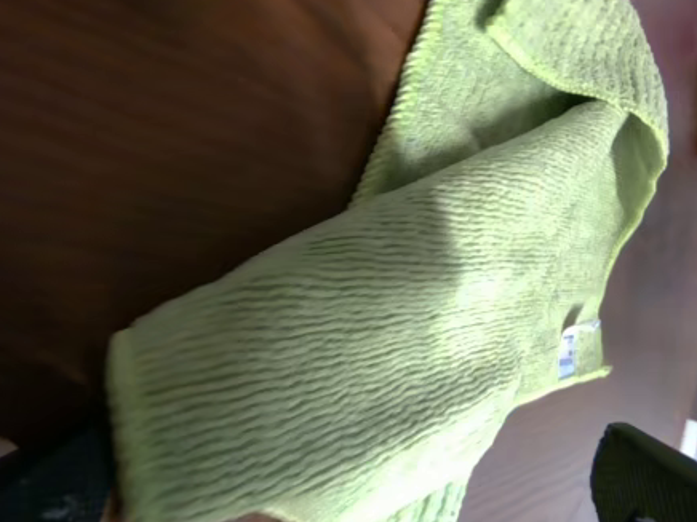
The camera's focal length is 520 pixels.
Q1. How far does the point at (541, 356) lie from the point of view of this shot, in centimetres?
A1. 25.5 cm

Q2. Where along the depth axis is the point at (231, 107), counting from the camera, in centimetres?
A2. 10.8 cm

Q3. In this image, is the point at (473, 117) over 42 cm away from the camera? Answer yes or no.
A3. No

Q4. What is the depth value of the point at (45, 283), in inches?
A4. 3.4 in

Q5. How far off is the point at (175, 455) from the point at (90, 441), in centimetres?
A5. 1.8 cm

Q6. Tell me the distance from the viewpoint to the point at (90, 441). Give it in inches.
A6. 3.5 in

